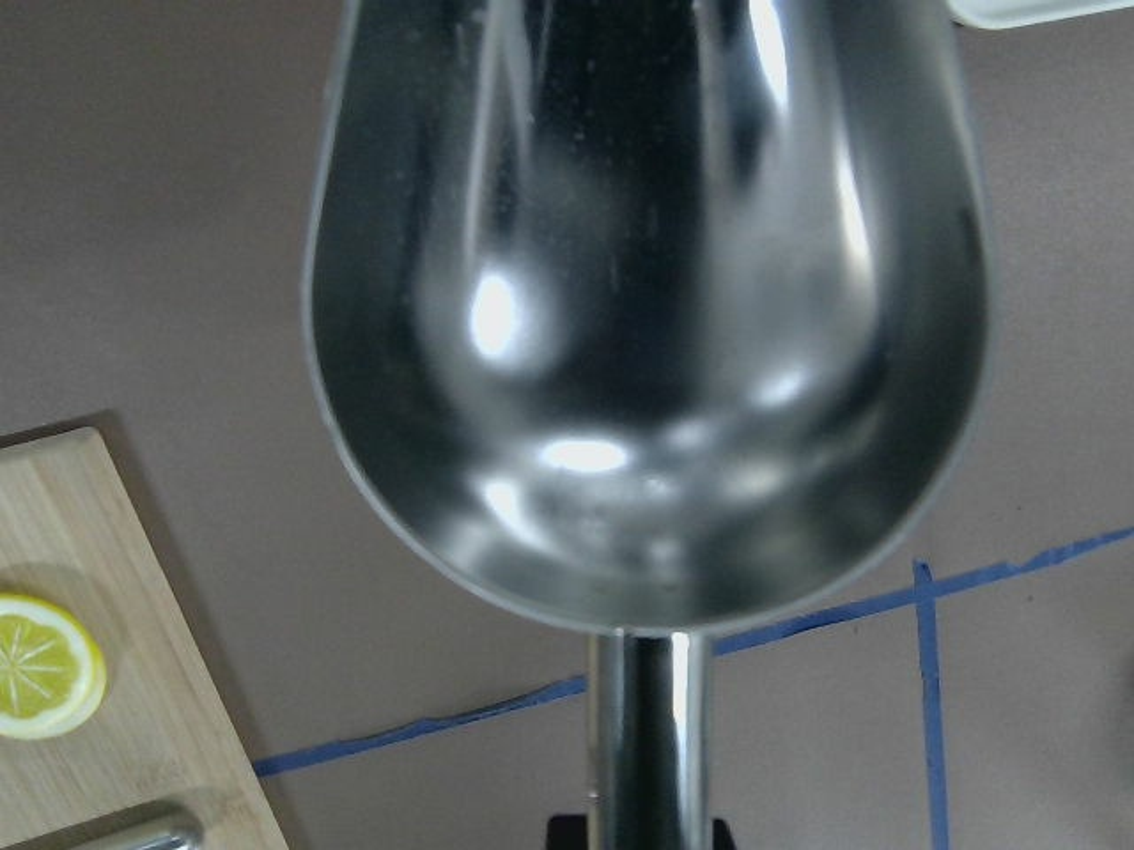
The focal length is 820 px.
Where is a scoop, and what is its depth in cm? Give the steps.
Pixel: (647, 270)
Edges: (330, 425), (966, 425)
Span in the image = 966 − 330 = 636 px
Actual span ≈ 8.1 cm
Depth = focal length × actual span / span in the image = 820 × 8.1 / 636 = 10.4 cm
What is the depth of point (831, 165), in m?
0.104
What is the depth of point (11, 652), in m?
0.314
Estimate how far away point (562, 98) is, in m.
0.102
